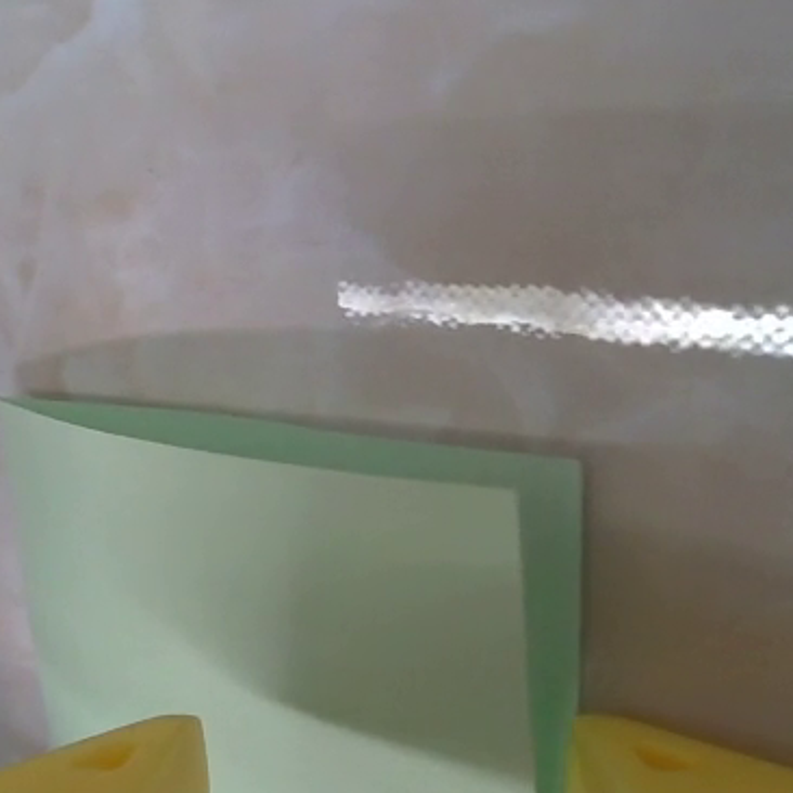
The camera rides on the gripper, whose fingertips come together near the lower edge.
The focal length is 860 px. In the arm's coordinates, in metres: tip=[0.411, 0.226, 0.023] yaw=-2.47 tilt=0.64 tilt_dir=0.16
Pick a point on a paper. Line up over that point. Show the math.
Paper: pixel (354, 599)
Spot straight below the gripper: (433, 717)
Gap right in the image ~ -0.011 m
Gap up in the image ~ 0.013 m
Image right, in the arm's axes = (cos(yaw), sin(yaw)) = (cos(-2.47), sin(-2.47)) = (-0.783, -0.622)
Image up, in the arm's axes = (-sin(yaw), cos(yaw)) = (0.622, -0.783)
Move = gap right * image right + gap up * image up = -0.011 * (-0.783, -0.622) + 0.013 * (0.622, -0.783) = (0.017, -0.003) m
Target = tip + move = (0.411, 0.226) + (0.017, -0.003) = (0.428, 0.223) m
Length of the move = sqrt(0.017**2 + (-0.003)**2) = 0.017 m
Already lined up (within 0.02 m)? 0.017 < 0.02, so yes
